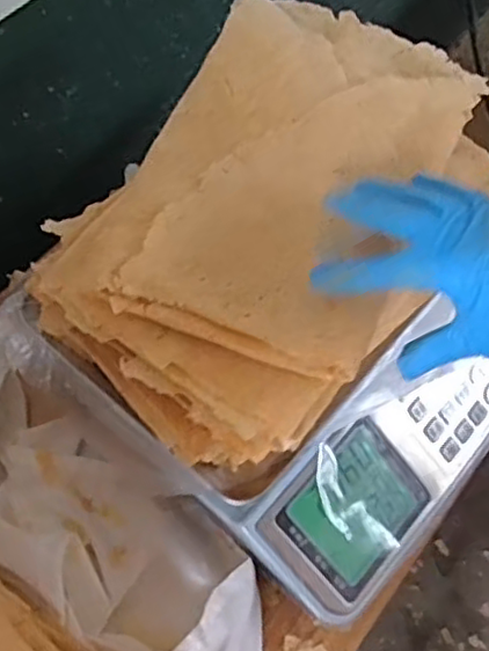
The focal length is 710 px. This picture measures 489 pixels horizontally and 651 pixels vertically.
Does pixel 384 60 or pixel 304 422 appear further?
pixel 384 60

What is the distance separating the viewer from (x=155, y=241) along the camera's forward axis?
461 millimetres

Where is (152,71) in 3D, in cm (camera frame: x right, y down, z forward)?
(-10.8, -29.9, 84.9)

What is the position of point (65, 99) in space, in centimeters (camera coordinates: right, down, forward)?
(-18.5, -23.5, 75.3)

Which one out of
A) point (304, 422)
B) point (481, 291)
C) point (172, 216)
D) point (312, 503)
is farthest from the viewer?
point (312, 503)

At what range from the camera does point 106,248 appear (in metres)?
0.464

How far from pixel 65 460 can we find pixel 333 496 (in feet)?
0.724

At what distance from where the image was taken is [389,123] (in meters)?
0.512

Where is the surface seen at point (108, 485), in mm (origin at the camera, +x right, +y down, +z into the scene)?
(-112, 132, 591)

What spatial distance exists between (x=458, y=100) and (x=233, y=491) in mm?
329

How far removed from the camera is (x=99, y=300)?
0.446 m

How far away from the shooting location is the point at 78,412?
0.546 metres

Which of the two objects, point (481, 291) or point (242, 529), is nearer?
point (481, 291)

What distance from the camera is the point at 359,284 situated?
0.416 m

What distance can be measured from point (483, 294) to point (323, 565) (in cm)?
25.5

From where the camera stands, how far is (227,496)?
1.590 feet

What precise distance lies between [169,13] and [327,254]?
485 millimetres

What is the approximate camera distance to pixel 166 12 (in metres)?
0.811

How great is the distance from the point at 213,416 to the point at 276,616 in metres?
0.221

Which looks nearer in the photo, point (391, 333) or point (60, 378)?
point (391, 333)

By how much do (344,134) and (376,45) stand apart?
11.1 cm

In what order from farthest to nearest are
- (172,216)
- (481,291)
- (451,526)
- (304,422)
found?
(451,526) > (172,216) > (304,422) > (481,291)

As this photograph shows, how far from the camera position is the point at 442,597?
124.5 cm
